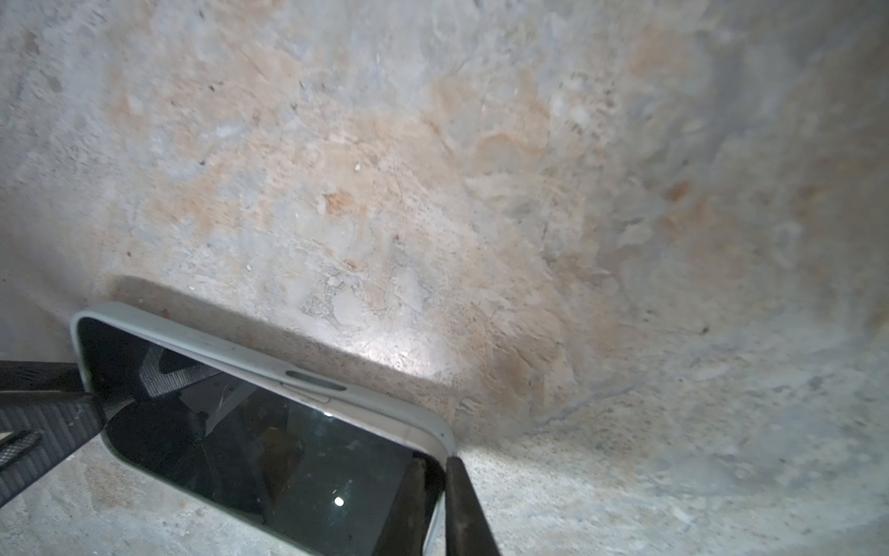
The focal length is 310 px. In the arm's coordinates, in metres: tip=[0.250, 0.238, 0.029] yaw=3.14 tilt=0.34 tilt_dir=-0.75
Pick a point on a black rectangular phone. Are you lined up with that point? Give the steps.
Black rectangular phone: pixel (269, 462)
Spot straight below the gripper: (437, 439)
Gap right in the picture ≈ -0.062 m
Gap up in the picture ≈ -0.012 m
Picture right, in the arm's axes = (cos(yaw), sin(yaw)) = (cos(3.14), sin(3.14)) = (-1.000, 0.002)
Picture up, in the arm's axes = (-sin(yaw), cos(yaw)) = (-0.002, -1.000)
Move = gap right × picture right + gap up × picture up = -0.062 × (-1.000, 0.002) + (-0.012) × (-0.002, -1.000) = (0.062, 0.012) m
New position = tip + move = (0.250, 0.238) + (0.062, 0.012) = (0.312, 0.250) m
Distance to move = √(0.062² + 0.012²) = 0.063 m
Lined up (within 0.02 m)? 0.063 ≥ 0.02, so no
